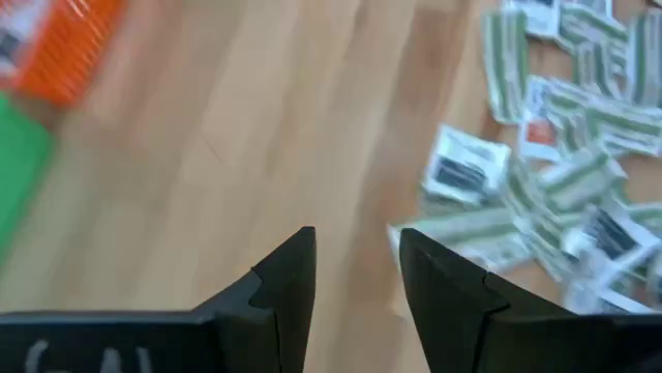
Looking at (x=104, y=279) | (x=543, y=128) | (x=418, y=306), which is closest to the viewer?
(x=418, y=306)

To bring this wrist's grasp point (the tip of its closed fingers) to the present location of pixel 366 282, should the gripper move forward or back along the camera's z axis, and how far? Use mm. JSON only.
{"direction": "forward", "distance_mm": 117}

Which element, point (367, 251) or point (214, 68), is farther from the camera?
point (214, 68)

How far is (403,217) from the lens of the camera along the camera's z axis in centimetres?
23.5

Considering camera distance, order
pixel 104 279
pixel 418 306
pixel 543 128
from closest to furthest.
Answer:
pixel 418 306
pixel 104 279
pixel 543 128

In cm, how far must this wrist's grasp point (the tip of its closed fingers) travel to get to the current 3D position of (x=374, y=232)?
12.5

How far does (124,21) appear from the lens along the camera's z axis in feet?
0.834

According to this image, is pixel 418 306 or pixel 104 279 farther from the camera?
pixel 104 279

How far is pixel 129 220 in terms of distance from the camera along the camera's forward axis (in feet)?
0.752

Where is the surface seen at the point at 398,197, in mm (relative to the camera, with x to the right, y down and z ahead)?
(46, 6, 237)

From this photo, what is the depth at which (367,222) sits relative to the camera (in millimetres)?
234

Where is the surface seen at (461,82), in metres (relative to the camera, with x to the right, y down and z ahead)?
(0.098, -0.081, 0.254)

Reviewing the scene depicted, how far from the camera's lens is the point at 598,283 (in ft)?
0.742

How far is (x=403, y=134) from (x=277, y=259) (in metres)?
0.187

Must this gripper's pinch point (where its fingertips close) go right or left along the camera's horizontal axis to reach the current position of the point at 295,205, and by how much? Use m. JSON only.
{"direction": "left", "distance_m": 0.036}

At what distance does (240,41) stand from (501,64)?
0.201 m

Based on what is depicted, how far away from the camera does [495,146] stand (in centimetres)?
24.4

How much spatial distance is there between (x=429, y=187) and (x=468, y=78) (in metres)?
0.092

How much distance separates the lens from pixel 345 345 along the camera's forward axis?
21.9 centimetres

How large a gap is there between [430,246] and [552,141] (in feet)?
0.698

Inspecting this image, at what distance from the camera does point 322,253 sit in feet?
0.752

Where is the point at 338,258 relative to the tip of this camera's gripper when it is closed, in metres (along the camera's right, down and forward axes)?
(-0.006, 0.028, 0.119)

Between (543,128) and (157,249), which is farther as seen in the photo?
(543,128)

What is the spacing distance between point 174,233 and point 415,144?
181 mm

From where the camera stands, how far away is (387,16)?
262 millimetres

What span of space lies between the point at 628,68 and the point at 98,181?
0.404m

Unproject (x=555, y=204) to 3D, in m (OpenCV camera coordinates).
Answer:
(0.159, 0.011, 0.236)
